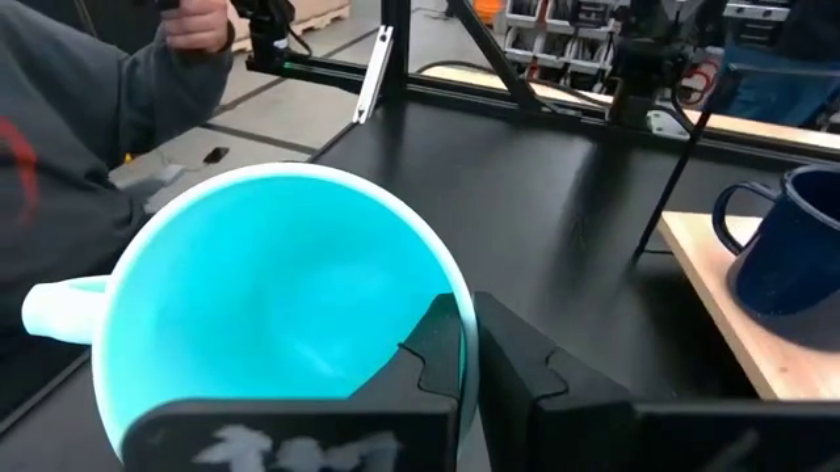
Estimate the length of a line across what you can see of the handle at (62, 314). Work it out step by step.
True size: about 1.6 cm
Edges: (59, 338), (67, 280)
Apparent size = sqrt((67 - 59)^2 + (338 - 280)^2) = 59 px
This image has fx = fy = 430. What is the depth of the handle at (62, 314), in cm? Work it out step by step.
Distance = focal length * true size / apparent size = 430 * 1.6 / 59 = 11.7 cm
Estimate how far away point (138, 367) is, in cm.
10.7
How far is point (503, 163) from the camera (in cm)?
53.7
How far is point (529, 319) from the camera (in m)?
0.346
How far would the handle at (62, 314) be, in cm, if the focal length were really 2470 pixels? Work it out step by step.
Distance = focal length * true size / apparent size = 2470 * 1.6 / 59 = 67.0 cm
